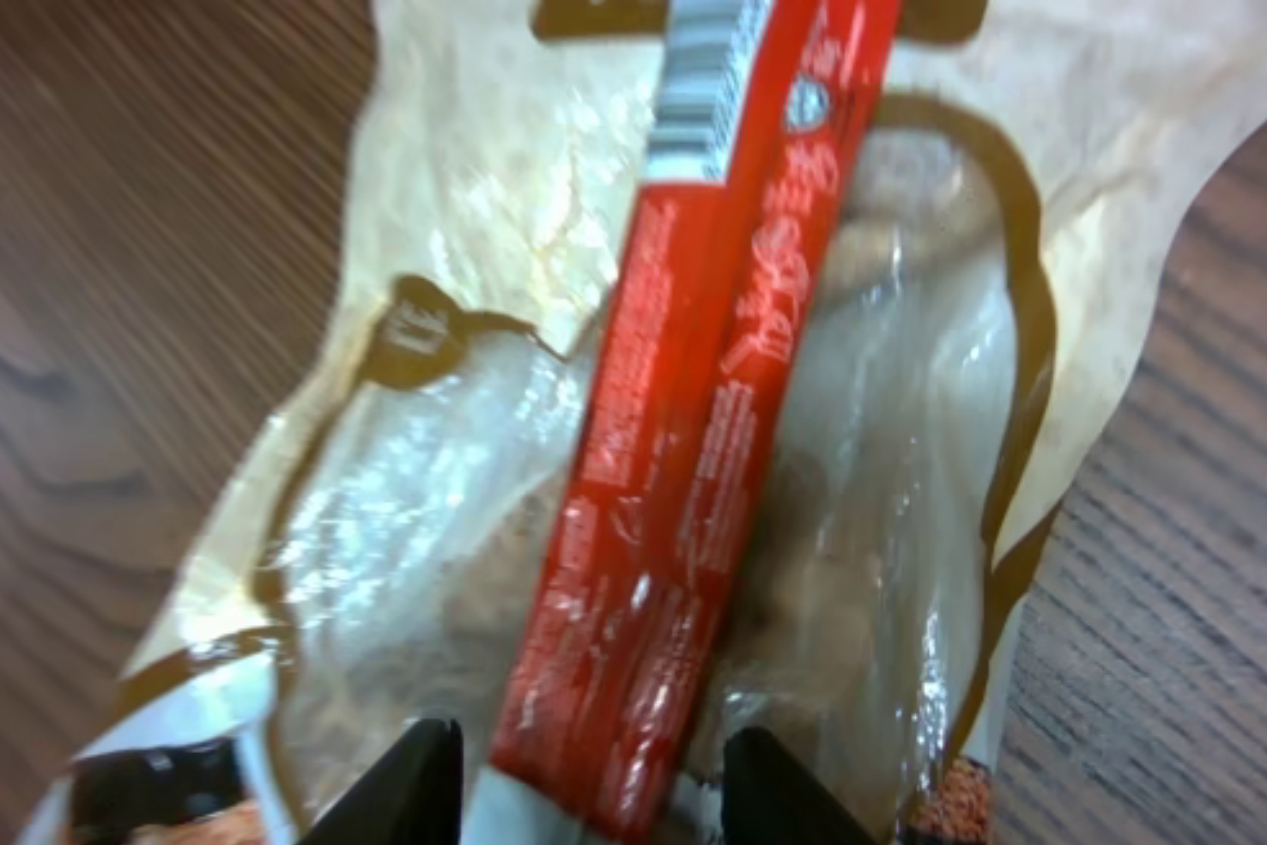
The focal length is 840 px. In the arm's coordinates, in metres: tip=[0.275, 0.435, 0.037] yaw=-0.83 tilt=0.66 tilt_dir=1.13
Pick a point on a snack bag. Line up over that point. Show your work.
Snack bag: at (1067, 106)
Where the gripper would land: (616, 756)
Error right in the picture ≈ 0.061 m
Error up in the picture ≈ 0.086 m
Picture right, in the arm's axes = (cos(yaw), sin(yaw)) = (cos(-0.83), sin(-0.83)) = (0.675, -0.738)
Picture up, in the arm's axes = (-sin(yaw), cos(yaw)) = (0.738, 0.675)
Move = error right × picture right + error up × picture up = 0.061 × (0.675, -0.738) + 0.086 × (0.738, 0.675) = (0.105, 0.013) m
Goal = tip + move = (0.275, 0.435) + (0.105, 0.013) = (0.380, 0.448) m
Length of the move = √(0.105² + 0.013²) = 0.106 m
Lined up before moving (within 0.02 m)? 0.106 ≥ 0.02, so no
